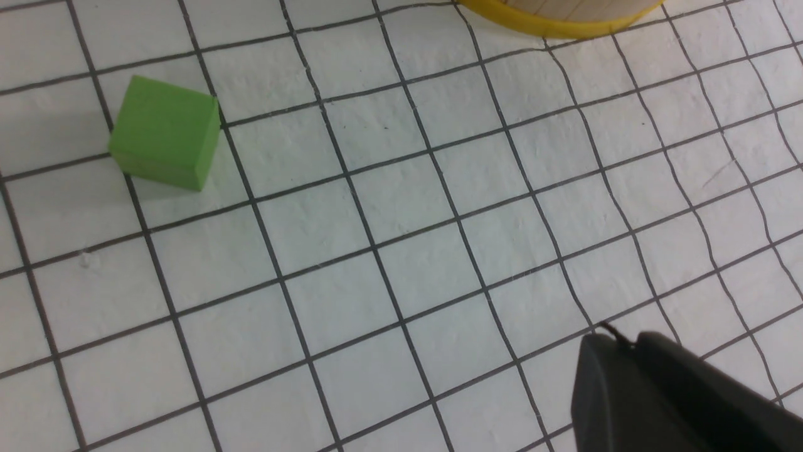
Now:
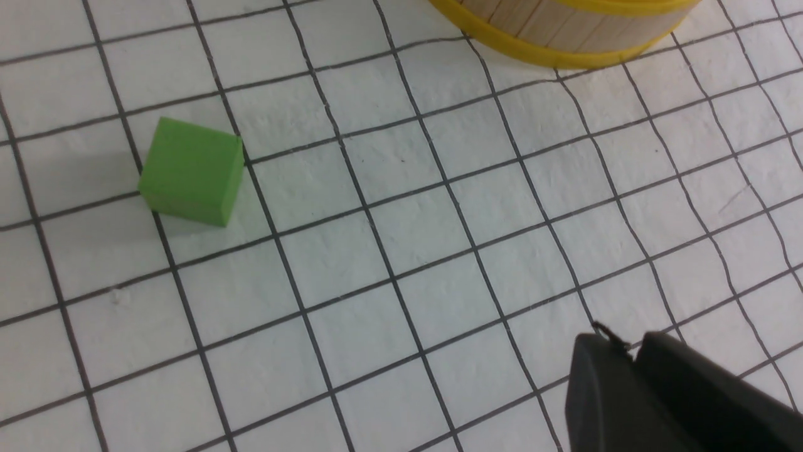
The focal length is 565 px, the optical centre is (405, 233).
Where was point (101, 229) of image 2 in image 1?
[70, 191]
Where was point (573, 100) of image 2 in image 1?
[561, 70]
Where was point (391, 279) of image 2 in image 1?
[372, 247]
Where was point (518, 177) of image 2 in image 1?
[503, 147]
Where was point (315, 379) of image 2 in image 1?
[292, 347]
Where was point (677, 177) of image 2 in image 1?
[663, 150]
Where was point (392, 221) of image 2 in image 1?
[374, 189]
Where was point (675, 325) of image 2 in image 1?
[656, 298]
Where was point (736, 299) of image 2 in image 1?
[717, 272]
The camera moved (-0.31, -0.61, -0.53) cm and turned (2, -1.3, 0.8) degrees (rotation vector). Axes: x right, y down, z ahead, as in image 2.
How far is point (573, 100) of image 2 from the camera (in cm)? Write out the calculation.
In image 1: (561, 70)
Lens distortion: small
With the camera's turn undone = (561, 70) rotated by (-2, 1.3, -0.8) degrees = (571, 88)
Shift in y = 88 - 100 = -12 px
Pixels from centre = 88 - 233 = -145 px
Depth = (focal length * move down - pixels from centre * move ahead) / shift = (565 * (-0.61) - (-145) * (-0.53)) / (-12) = (-344.65 - 76.85) / (-12) = -421.5 / (-12) = 35.1 cm
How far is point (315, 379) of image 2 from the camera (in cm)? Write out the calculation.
In image 1: (292, 347)
Lens distortion: small
With the camera's turn undone = (292, 347) rotated by (-2, 1.3, -0.8) degrees = (306, 369)
Shift in y = 369 - 379 = -10 px
Pixels from centre = 369 - 233 = 136 px
Depth = (focal length * move down - pixels from centre * move ahead) / shift = (565 * (-0.61) - 136 * (-0.53)) / (-10) = (-344.65 - (-72.08)) / (-10) = -272.57 / (-10) = 27.3 cm
